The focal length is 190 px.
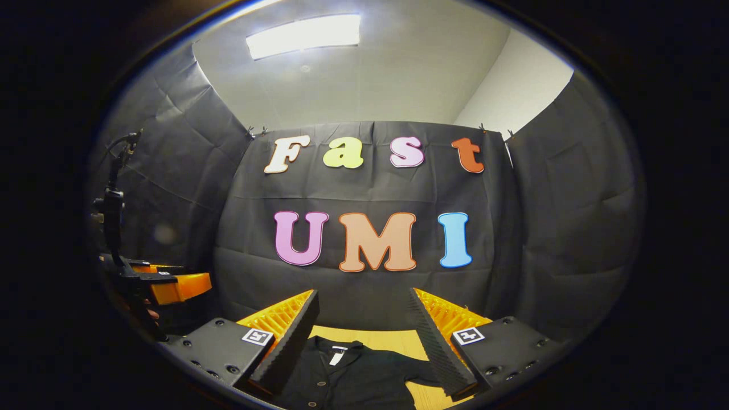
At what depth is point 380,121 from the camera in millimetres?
1108

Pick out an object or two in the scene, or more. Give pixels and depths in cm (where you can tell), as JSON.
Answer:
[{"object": "garment", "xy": [353, 376]}, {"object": "bench", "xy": [393, 339], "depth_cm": 70.4}]

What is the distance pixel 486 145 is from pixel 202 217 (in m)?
1.793

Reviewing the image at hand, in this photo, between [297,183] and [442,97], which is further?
[442,97]

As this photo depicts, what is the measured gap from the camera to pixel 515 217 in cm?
88.0

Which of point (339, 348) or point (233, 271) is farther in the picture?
point (233, 271)

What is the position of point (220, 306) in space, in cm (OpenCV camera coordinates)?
(-71.4, 48.5, 65.9)

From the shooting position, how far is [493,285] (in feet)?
2.727

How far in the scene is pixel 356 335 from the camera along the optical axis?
2.467ft

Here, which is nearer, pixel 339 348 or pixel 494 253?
pixel 339 348

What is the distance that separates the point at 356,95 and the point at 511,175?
76.63 inches

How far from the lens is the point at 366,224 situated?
91.8cm

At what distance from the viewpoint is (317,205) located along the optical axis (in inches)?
36.48

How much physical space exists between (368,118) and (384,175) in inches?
71.83

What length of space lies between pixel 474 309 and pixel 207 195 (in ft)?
5.226

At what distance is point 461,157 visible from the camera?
986 mm

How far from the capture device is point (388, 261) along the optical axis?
88.3 centimetres

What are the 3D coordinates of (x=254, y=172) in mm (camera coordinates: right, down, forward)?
(-591, -320, 901)
